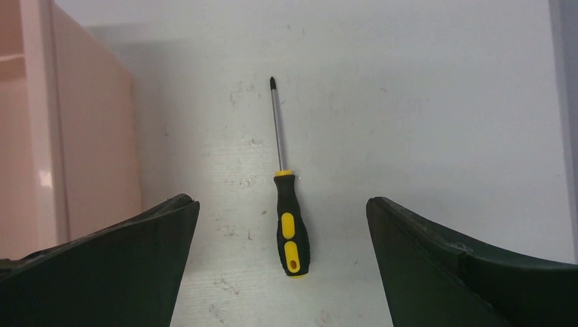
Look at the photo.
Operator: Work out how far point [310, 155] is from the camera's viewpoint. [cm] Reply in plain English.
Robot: That's 30.5 cm.
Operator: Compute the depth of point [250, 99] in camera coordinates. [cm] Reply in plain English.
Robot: Somewhere near 30.9 cm.
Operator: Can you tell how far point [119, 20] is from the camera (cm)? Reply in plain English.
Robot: Its depth is about 31.7 cm.
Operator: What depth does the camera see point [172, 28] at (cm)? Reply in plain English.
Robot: The camera is 31.5 cm from point [172, 28].
